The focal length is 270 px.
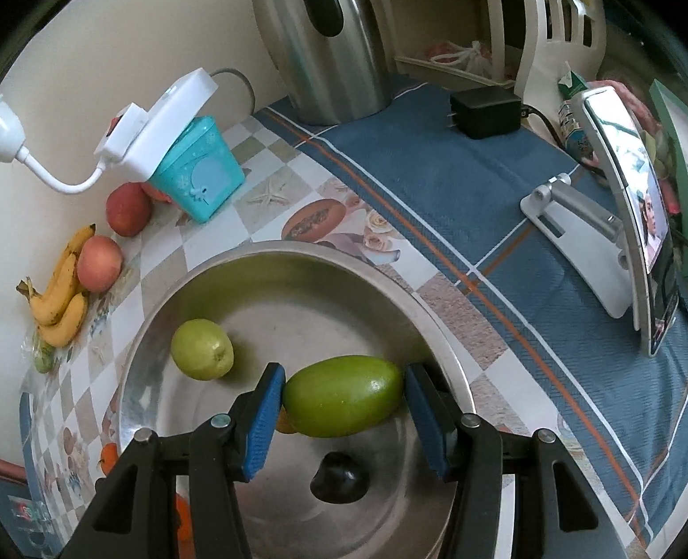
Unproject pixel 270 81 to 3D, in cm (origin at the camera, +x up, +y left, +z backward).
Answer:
(31.2, 11.3, -33.1)

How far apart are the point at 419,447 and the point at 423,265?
10.5 centimetres

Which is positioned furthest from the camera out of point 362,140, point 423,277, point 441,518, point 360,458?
point 362,140

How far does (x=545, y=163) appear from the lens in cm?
17.9

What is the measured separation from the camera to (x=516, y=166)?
18.4 centimetres

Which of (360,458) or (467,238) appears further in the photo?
(467,238)

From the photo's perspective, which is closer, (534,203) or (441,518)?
(441,518)

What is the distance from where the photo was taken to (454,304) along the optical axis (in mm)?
146

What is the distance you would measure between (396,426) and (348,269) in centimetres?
8.4

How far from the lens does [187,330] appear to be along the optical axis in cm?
14.4

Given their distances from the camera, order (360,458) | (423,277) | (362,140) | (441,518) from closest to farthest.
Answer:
(441,518) < (360,458) < (423,277) < (362,140)

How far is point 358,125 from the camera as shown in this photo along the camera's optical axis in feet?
0.85

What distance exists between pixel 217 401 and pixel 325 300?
100mm

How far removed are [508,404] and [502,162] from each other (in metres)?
0.19

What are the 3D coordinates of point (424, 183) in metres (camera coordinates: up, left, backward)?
(0.075, -0.062, -0.195)

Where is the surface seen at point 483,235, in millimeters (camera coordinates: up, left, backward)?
(30, -92, -162)

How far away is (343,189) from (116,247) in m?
0.29

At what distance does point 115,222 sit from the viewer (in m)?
0.25

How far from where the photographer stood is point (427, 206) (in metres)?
0.18

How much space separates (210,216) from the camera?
245 mm

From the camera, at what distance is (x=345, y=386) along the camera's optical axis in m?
0.10

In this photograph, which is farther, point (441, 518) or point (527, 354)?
point (527, 354)

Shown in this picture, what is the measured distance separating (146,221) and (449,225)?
0.36m
